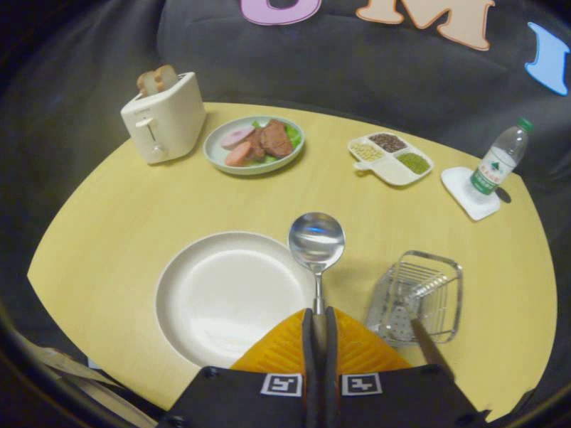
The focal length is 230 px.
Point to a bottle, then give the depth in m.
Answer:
[499,161], 0.276 m

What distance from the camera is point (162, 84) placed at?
36.6 centimetres

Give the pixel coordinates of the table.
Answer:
(97, 239)

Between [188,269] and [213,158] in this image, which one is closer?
[188,269]

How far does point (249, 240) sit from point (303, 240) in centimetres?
17.0

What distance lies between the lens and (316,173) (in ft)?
1.458

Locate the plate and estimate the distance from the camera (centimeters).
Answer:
(218, 296), 28.4 centimeters

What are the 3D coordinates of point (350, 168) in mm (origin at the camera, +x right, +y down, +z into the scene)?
(130, -109, 457)

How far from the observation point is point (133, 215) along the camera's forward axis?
0.385 meters

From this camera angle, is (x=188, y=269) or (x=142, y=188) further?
(x=142, y=188)

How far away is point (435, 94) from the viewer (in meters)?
0.462

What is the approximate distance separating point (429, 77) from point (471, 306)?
0.629 meters

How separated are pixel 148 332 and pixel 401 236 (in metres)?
0.431

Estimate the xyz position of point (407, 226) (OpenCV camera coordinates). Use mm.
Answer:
(203, 24, 353)

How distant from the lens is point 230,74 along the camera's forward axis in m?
0.662

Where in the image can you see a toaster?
(161,125)

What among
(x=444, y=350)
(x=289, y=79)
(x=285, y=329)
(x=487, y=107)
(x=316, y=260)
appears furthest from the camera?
(x=289, y=79)

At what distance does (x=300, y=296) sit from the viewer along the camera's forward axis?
0.275m

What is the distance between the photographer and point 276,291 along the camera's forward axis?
0.932 ft

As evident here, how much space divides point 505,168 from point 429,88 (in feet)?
1.168

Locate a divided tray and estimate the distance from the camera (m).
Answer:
[390,157], 0.453 m

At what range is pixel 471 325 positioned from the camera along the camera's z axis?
22.1 centimetres

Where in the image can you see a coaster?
(466,193)
